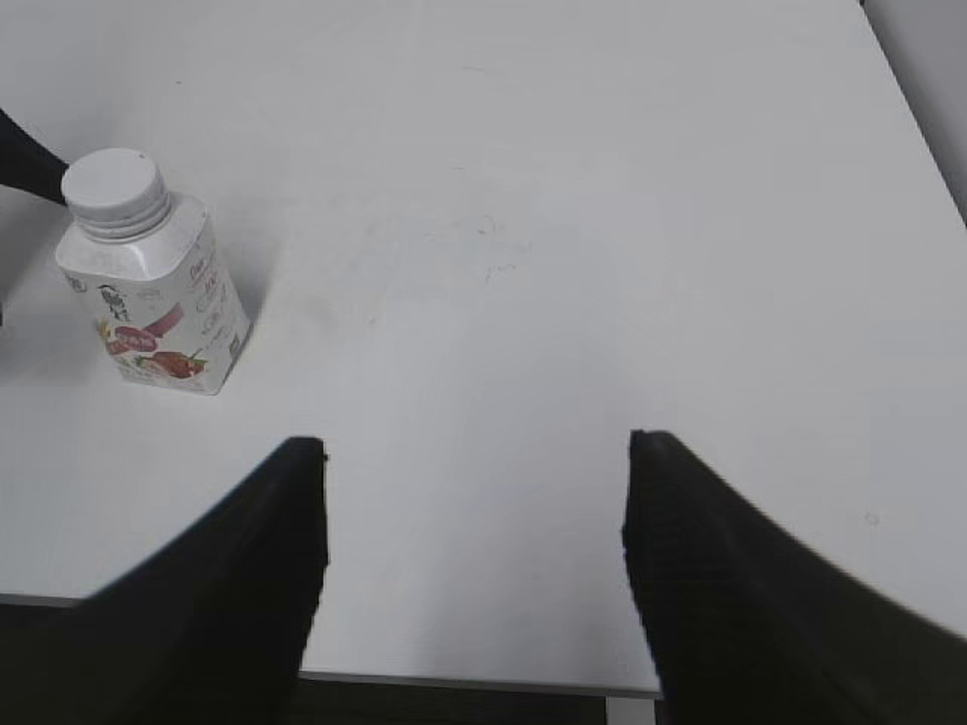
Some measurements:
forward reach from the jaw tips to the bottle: 20 cm
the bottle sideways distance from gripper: 14 cm left
